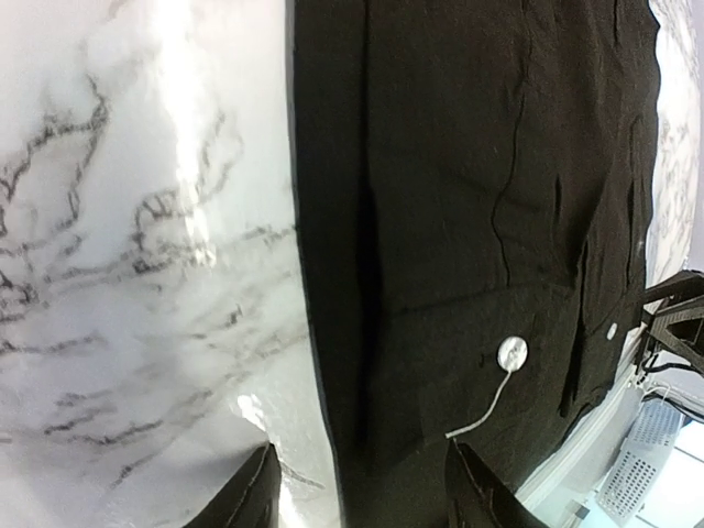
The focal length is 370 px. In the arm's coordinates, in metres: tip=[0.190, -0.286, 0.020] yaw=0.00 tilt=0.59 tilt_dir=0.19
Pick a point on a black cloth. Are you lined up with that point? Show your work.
Black cloth: pixel (477, 134)
Where the gripper would land: (336, 436)
Offset right in the picture ≈ 0.046 m
Offset up in the picture ≈ 0.085 m
Picture right, in the arm's axes = (cos(yaw), sin(yaw)) = (cos(0.00), sin(0.00)) = (1.000, 0.000)
Picture up, in the arm's axes = (-sin(yaw), cos(yaw)) = (0.000, 1.000)
Move = offset right * picture right + offset up * picture up = 0.046 * (1.000, 0.000) + 0.085 * (0.000, 1.000) = (0.046, 0.085) m
New position = tip + move = (0.190, -0.286) + (0.046, 0.085) = (0.236, -0.201) m
Distance to move = sqrt(0.046^2 + 0.085^2) = 0.097 m
Lined up (within 0.02 m)? 0.097 >= 0.02, so no
